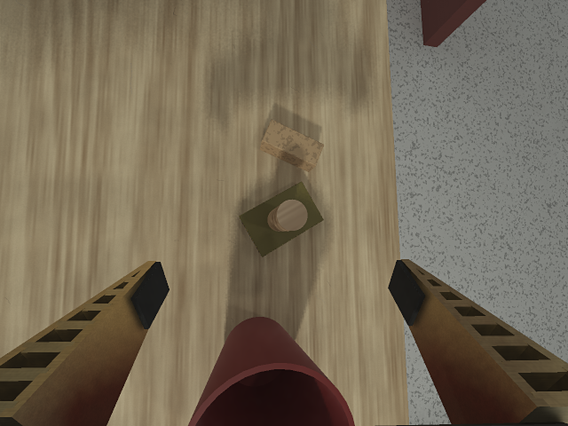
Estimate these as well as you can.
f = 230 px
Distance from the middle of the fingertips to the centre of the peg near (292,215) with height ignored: 1.4 in
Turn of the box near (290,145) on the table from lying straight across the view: 22°
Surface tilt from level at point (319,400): 83°
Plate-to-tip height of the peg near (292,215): 2.3 in
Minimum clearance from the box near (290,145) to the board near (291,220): 0.6 in
